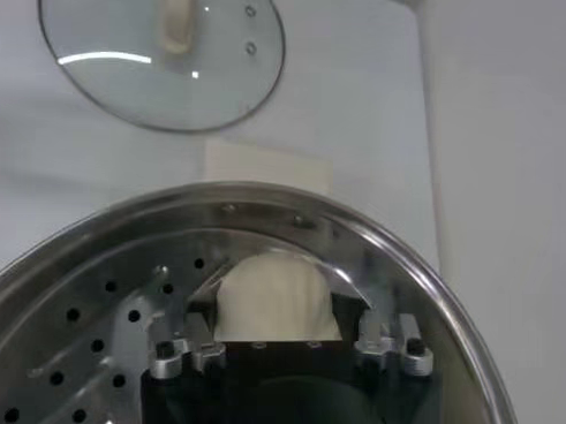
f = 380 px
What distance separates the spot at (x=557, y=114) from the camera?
415 mm
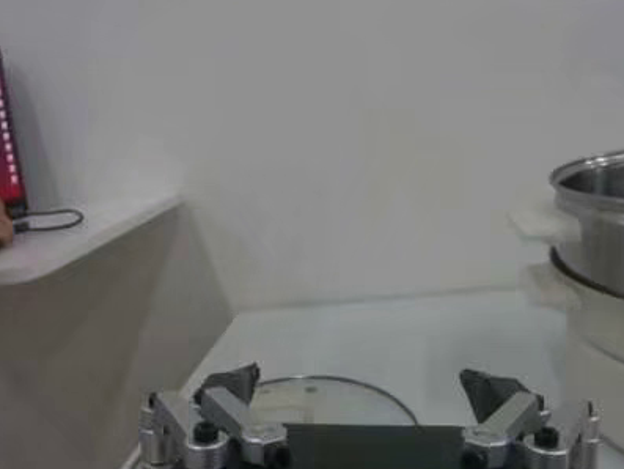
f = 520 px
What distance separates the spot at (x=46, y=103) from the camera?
840 mm
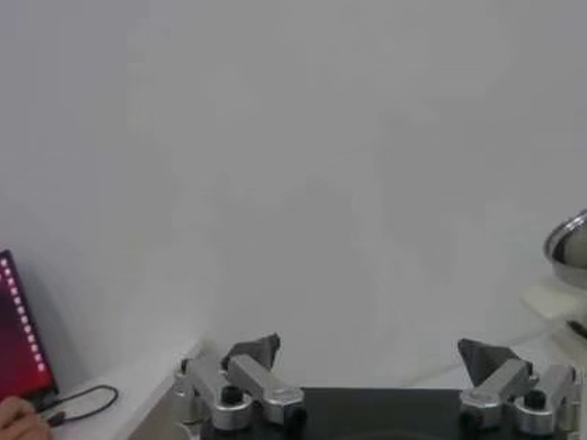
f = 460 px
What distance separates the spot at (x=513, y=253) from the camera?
699 mm
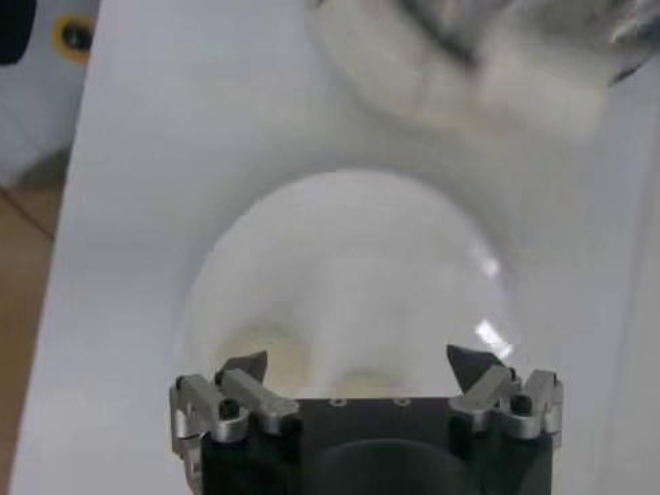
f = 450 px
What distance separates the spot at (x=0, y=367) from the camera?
914 mm
